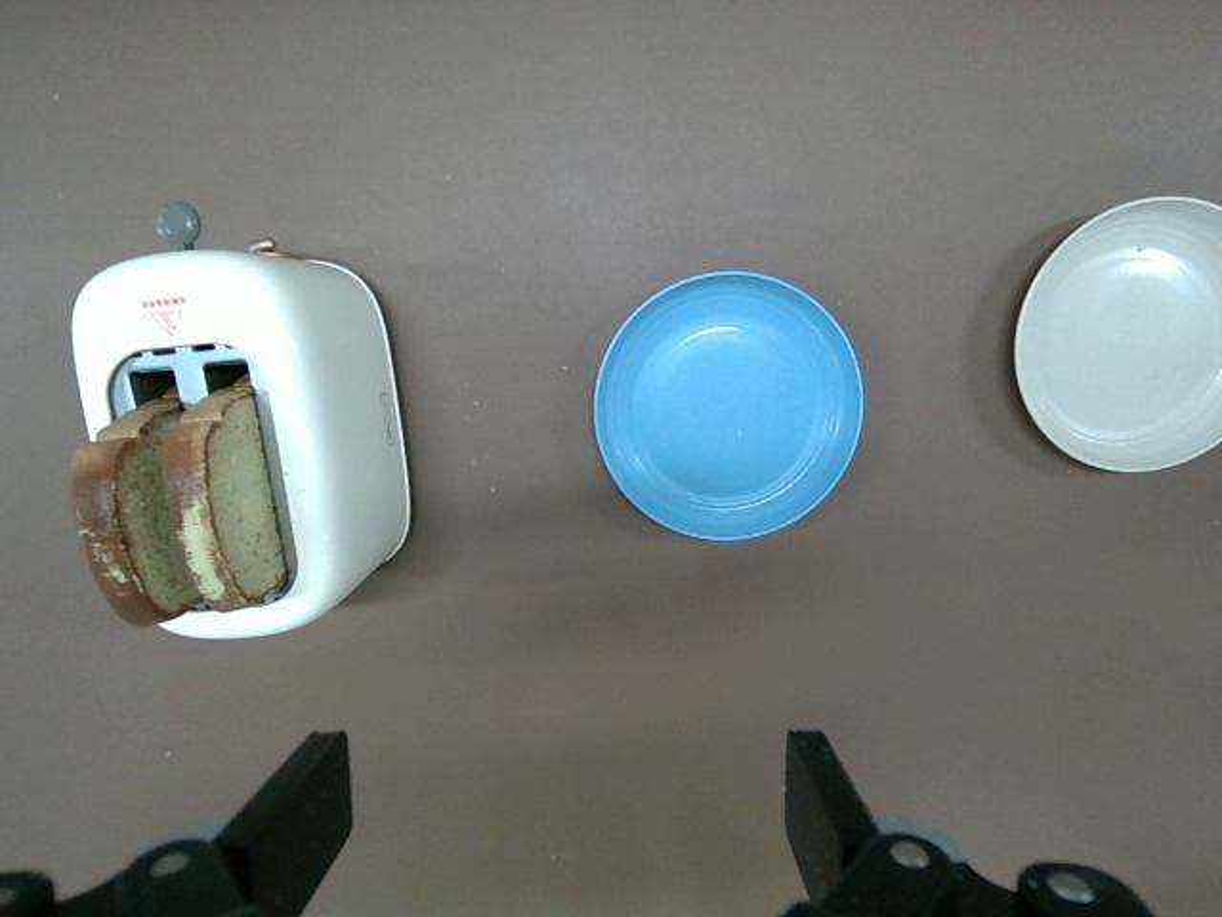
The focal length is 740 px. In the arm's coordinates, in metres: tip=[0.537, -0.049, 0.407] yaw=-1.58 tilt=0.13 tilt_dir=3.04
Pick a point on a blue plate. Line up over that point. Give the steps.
Blue plate: pixel (728, 392)
Going straight down, the gripper lands at: (609, 434)
Offset right in the picture: about 0.091 m
Offset up in the picture: about 0.029 m
Picture right, in the arm's axes = (cos(yaw), sin(yaw)) = (cos(-1.58), sin(-1.58)) = (-0.009, -1.000)
Picture up, in the arm's axes = (-sin(yaw), cos(yaw)) = (1.000, -0.009)
Move = offset right * picture right + offset up * picture up = 0.091 * (-0.009, -1.000) + 0.029 * (1.000, -0.009) = (0.028, -0.091) m
Target = tip + move = (0.537, -0.049) + (0.028, -0.091) = (0.565, -0.140) m
Length of the move = sqrt(0.028^2 + (-0.091)^2) = 0.095 m
Lined up already (within 0.02 m)? 0.095 >= 0.02, so no
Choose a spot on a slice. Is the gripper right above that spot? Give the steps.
Slice: pixel (125, 524)
Going straight down, the gripper lands at: (609, 434)
Offset right in the picture: about -0.227 m
Offset up in the picture: about -0.001 m
Picture right, in the arm's axes = (cos(yaw), sin(yaw)) = (cos(-1.58), sin(-1.58)) = (-0.009, -1.000)
Picture up, in the arm's axes = (-sin(yaw), cos(yaw)) = (1.000, -0.009)
Move = offset right * picture right + offset up * picture up = -0.227 * (-0.009, -1.000) + (-0.001) * (1.000, -0.009) = (0.001, 0.227) m
Target = tip + move = (0.537, -0.049) + (0.001, 0.227) = (0.538, 0.178) m
Length of the move = sqrt(0.001^2 + 0.227^2) = 0.227 m
Lined up (within 0.02 m)? 0.227 >= 0.02, so no
